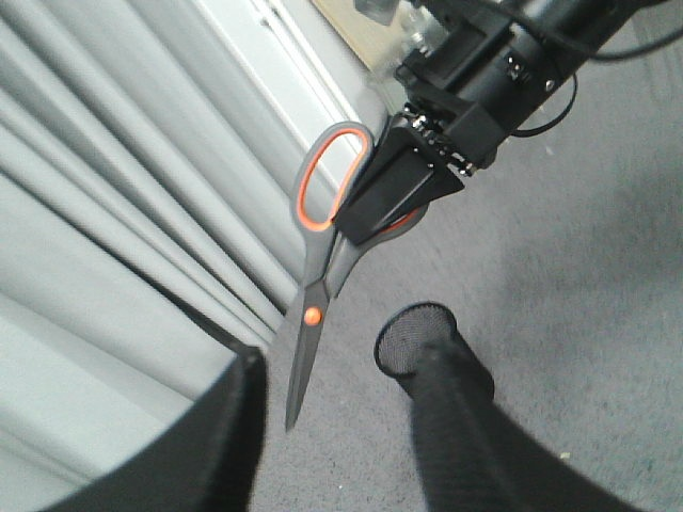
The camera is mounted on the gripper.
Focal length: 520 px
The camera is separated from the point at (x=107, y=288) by 26.2in.
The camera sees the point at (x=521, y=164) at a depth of 31.0in.
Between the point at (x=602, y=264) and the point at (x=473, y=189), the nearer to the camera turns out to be the point at (x=602, y=264).
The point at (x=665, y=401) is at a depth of 17.0in.
